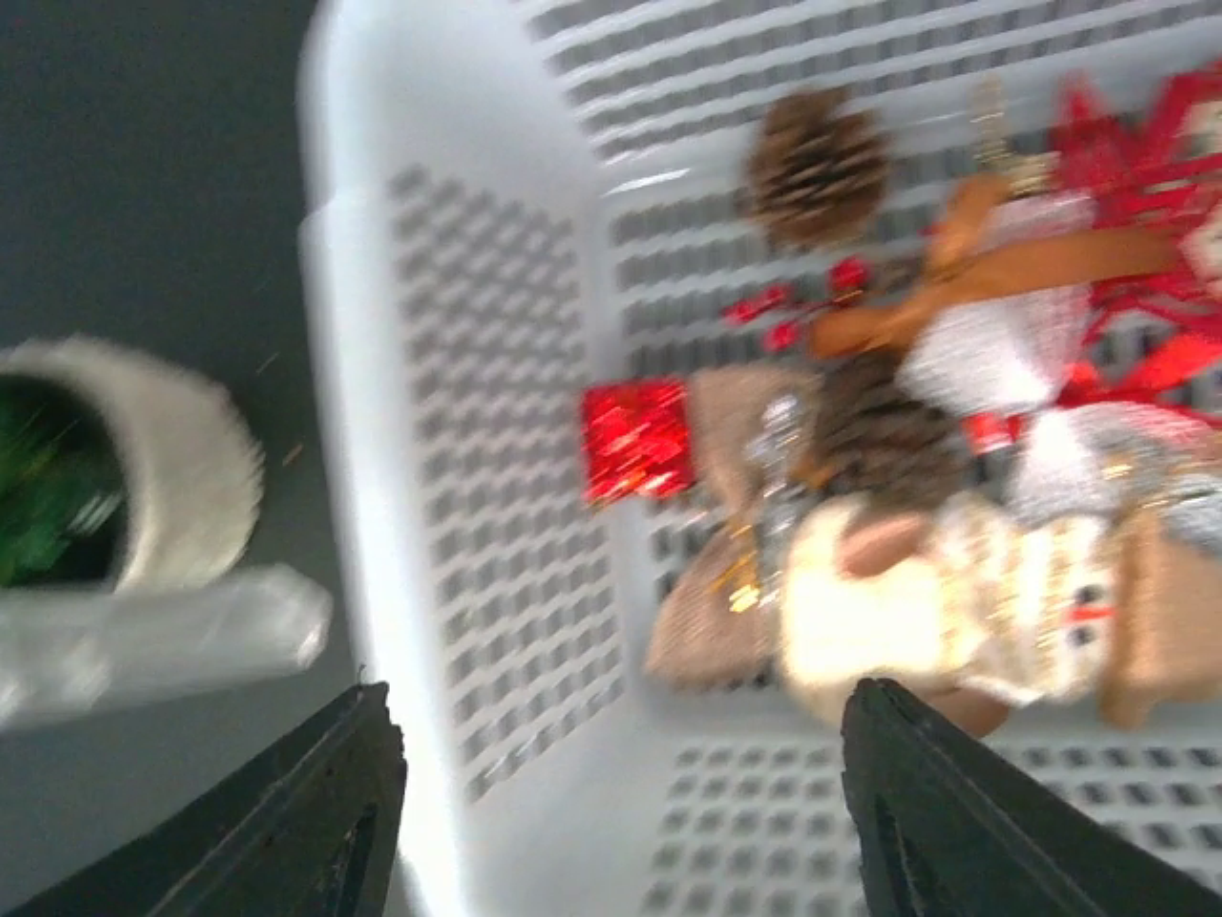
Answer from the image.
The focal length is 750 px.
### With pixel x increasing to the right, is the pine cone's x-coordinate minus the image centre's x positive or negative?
positive

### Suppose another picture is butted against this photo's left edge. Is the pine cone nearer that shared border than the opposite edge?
no

